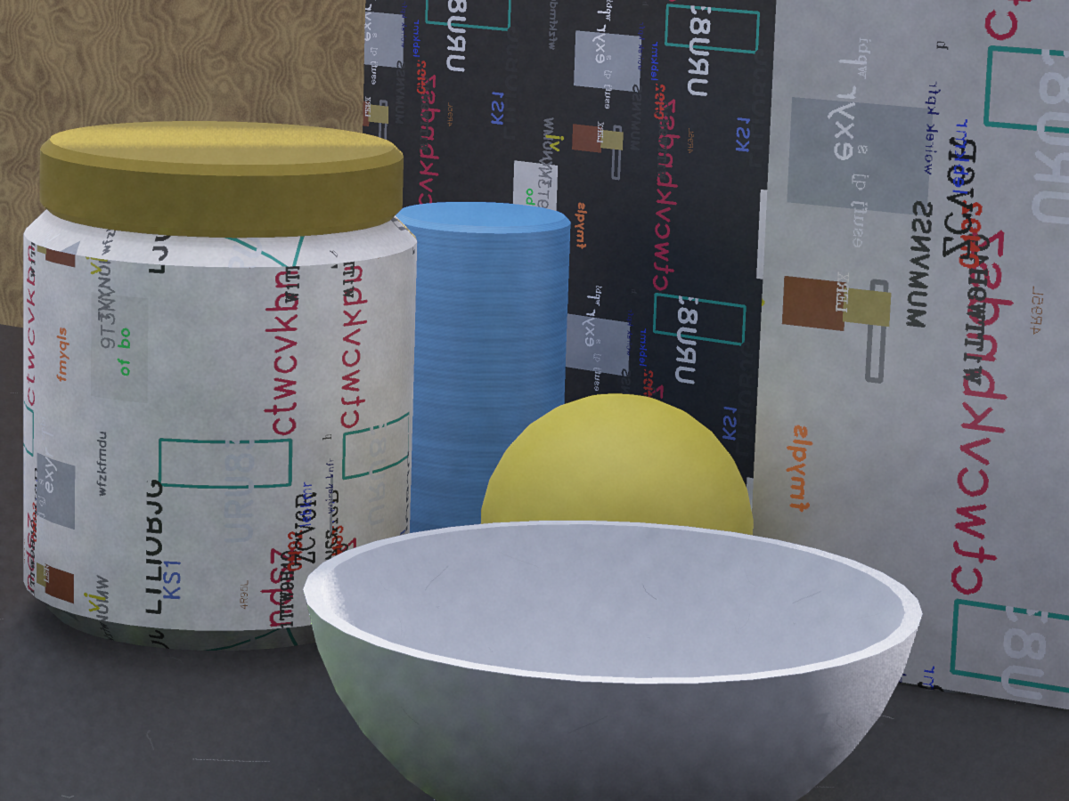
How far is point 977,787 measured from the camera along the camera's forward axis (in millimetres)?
598

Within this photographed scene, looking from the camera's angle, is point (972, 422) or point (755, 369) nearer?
point (972, 422)

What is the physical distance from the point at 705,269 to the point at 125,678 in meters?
0.197

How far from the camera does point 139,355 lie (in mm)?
652

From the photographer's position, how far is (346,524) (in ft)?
2.198

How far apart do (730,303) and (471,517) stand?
0.084m

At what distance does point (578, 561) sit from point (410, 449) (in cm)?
8.4

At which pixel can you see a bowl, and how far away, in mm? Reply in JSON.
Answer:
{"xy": [609, 629], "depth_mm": 617}

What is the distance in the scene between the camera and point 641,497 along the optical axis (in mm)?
639

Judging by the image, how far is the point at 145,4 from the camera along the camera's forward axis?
1268mm

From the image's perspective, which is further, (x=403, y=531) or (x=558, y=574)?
(x=403, y=531)

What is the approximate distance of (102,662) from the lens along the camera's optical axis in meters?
0.658

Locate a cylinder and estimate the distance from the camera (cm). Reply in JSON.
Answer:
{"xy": [481, 345], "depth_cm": 73.6}

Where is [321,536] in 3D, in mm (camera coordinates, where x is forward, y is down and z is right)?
(666, 28, -44)

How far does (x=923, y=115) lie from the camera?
2.093 ft

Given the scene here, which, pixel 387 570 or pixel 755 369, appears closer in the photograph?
pixel 387 570

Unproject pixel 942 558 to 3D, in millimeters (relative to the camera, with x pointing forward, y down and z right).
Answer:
(652, 32, 82)

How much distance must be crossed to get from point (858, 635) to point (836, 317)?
8.8 cm

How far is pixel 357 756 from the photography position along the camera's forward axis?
604 millimetres
